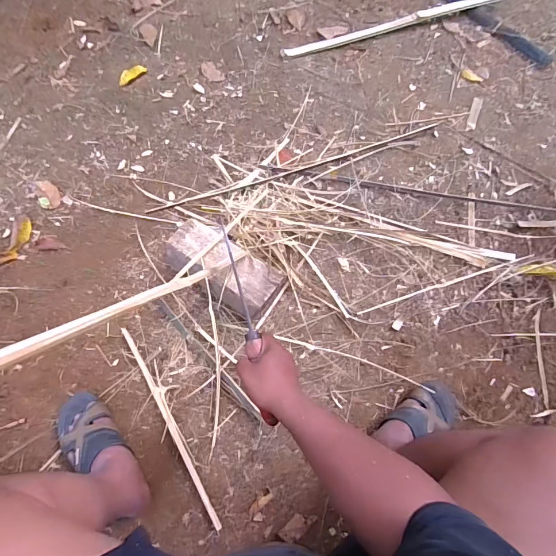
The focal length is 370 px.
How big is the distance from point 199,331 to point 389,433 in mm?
475

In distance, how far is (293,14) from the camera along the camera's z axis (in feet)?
4.496

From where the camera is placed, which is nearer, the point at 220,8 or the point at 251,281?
the point at 251,281

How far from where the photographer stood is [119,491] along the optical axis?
67.5cm

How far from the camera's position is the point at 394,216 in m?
1.039

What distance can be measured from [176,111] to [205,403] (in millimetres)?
888

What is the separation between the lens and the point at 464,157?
112.5 cm

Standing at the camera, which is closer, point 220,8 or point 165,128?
point 165,128

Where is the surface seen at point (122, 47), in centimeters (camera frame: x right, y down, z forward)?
(-54.2, -80.0, 129.5)

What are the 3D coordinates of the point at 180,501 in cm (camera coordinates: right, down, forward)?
(-19.9, 45.8, 76.3)

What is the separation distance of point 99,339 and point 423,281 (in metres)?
0.826

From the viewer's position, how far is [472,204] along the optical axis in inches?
42.24

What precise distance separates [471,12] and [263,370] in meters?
1.618

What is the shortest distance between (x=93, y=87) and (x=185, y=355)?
956 mm

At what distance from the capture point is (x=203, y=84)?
121.6 cm

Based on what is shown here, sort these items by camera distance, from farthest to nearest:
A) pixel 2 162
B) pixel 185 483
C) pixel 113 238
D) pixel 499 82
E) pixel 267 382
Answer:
pixel 499 82, pixel 2 162, pixel 113 238, pixel 185 483, pixel 267 382

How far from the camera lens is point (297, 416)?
461 millimetres

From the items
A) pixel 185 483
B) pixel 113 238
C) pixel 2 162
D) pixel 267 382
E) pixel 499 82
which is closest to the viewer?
pixel 267 382

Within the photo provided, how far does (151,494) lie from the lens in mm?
767

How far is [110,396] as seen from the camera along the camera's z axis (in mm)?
835

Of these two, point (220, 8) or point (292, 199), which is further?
point (220, 8)

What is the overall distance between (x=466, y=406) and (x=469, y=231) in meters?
0.485

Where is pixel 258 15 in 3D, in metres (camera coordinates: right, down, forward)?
(-0.073, -0.963, 1.365)
